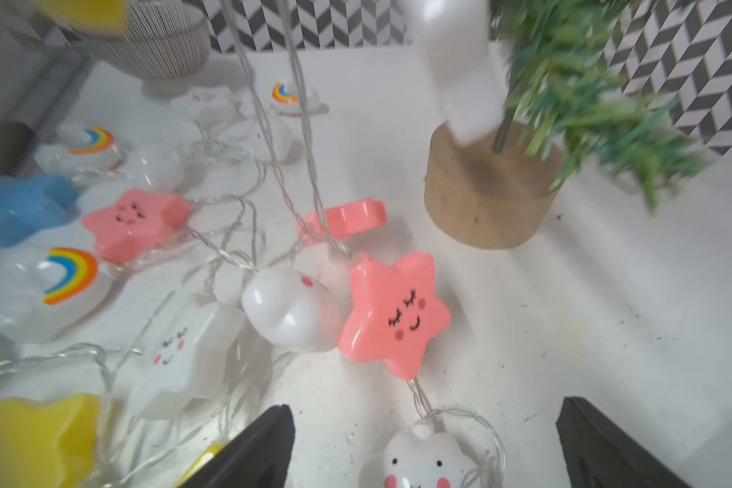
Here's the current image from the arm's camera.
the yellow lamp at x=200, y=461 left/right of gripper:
Left.
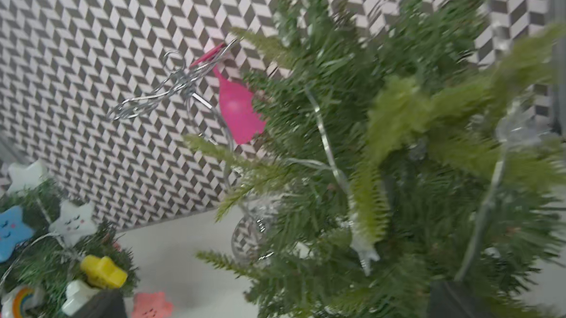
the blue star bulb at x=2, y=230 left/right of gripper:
Left.
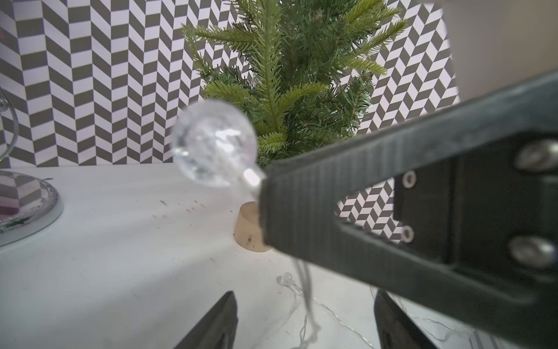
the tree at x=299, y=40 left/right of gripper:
Right.
